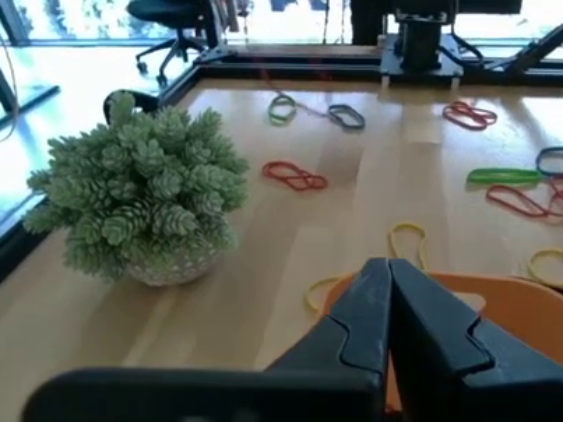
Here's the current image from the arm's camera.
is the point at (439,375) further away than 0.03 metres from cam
Yes
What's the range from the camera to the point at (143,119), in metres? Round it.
0.34 metres
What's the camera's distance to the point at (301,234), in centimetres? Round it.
43 centimetres
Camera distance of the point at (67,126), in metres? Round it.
2.90 metres
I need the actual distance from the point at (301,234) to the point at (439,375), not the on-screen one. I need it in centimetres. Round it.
36 centimetres
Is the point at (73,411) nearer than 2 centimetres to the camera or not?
No
